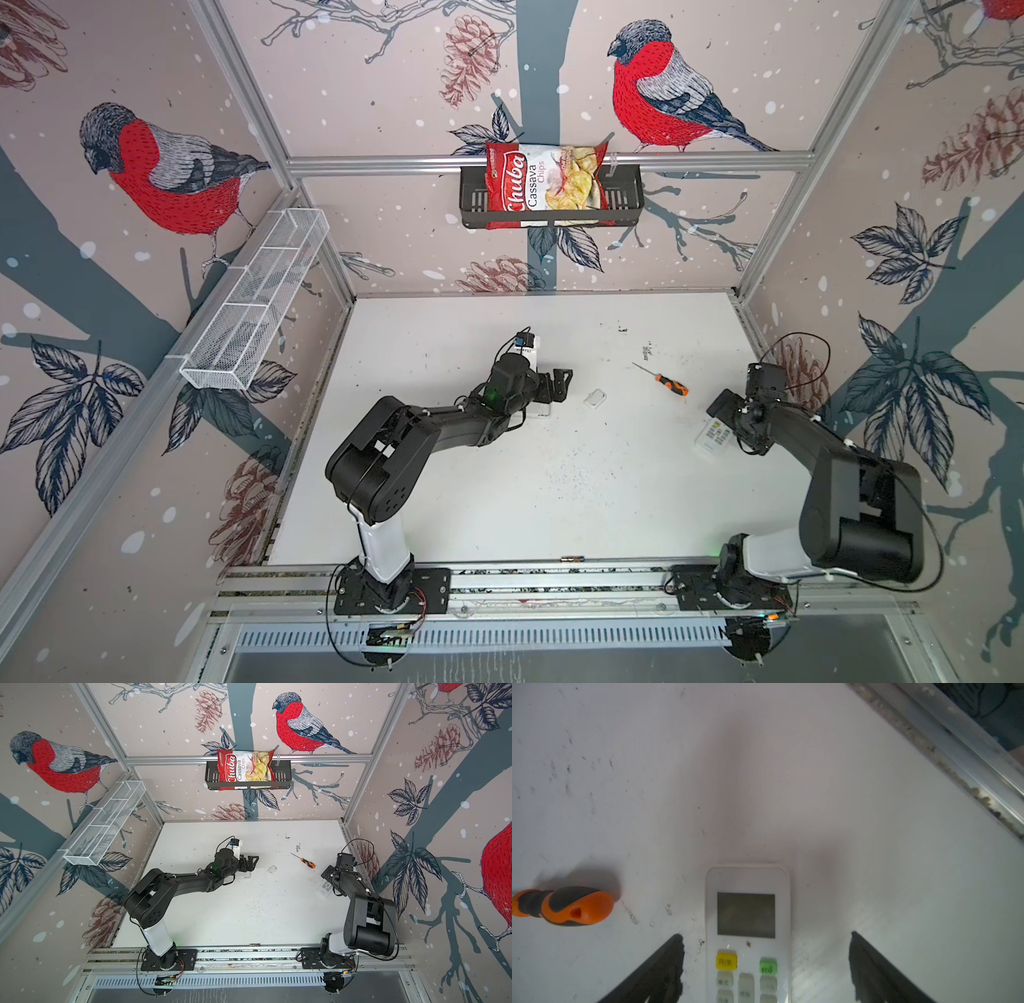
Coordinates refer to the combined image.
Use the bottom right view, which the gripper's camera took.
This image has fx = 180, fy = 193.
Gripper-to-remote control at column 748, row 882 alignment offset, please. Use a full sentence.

The planar move that aligns the end effector with the remote control at column 748, row 882 is 0.010 meters left and 0.016 meters up.

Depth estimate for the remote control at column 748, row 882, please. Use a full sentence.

From the lens, the remote control at column 748, row 882 is about 0.110 meters away.

